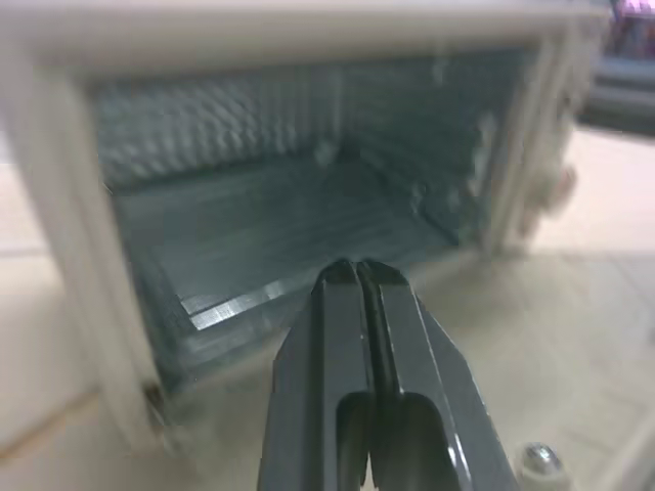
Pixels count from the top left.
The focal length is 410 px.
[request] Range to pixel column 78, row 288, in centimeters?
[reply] 13.0 cm.
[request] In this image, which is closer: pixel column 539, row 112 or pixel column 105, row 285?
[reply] Pixel column 105, row 285.
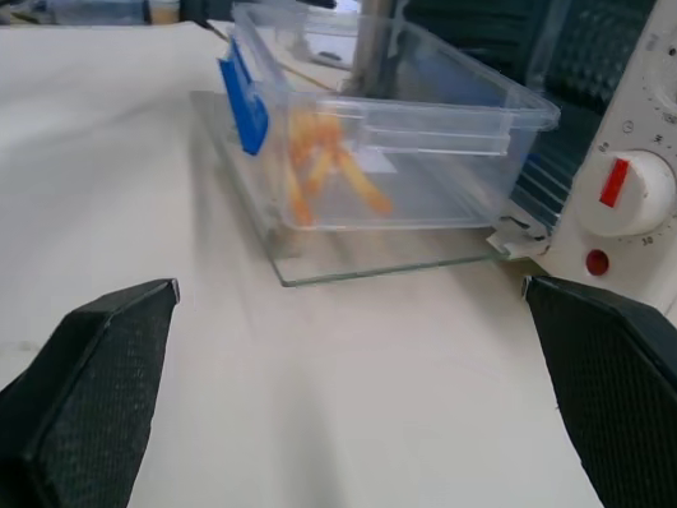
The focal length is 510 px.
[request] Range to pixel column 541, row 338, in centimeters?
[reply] 9.7 cm.
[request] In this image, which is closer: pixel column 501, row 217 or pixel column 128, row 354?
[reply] Pixel column 128, row 354.
